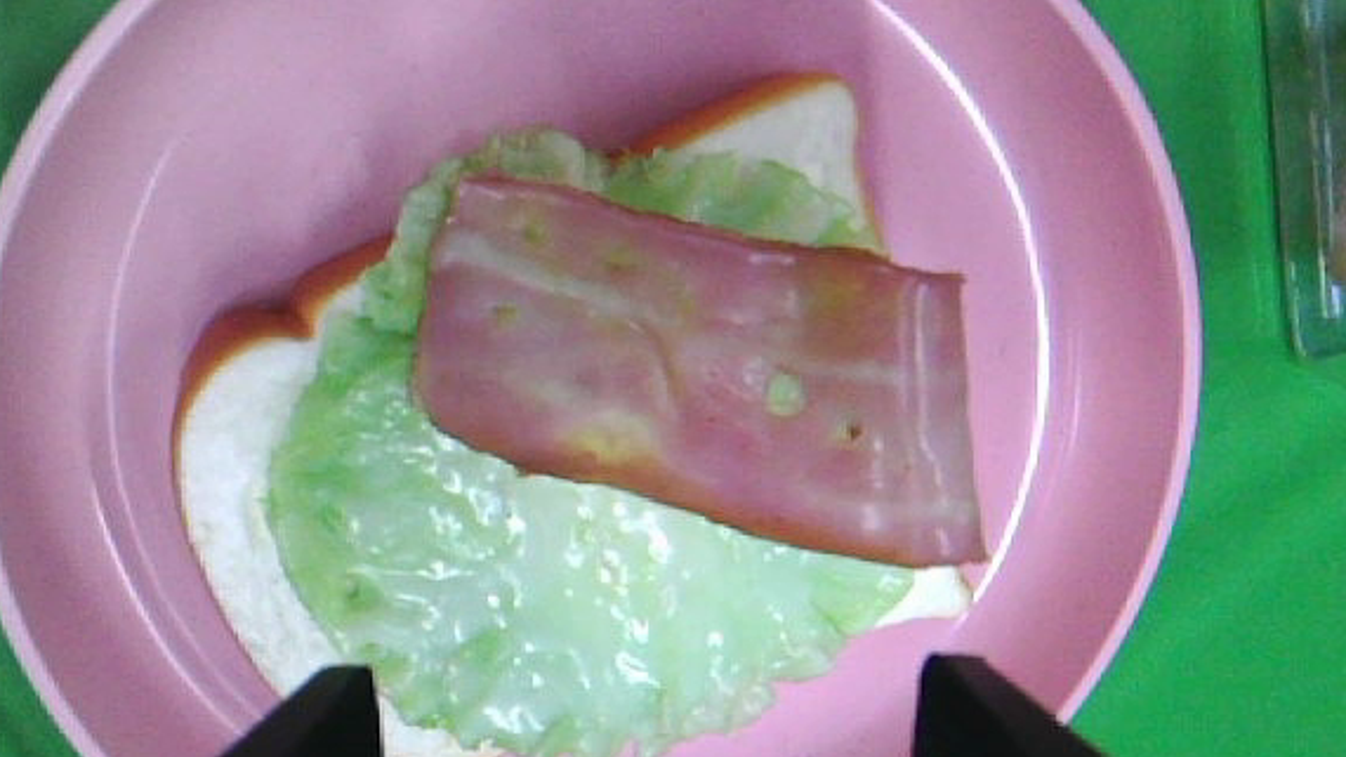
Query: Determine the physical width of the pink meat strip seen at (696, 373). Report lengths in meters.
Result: 0.042 m
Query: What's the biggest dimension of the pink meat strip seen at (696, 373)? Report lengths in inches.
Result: 3.4 in
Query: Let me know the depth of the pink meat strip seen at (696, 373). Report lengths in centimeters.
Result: 17.4 cm
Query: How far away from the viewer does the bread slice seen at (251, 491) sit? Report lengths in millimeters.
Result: 196 mm
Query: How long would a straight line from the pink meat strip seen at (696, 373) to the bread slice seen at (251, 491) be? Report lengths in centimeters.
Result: 7.9 cm
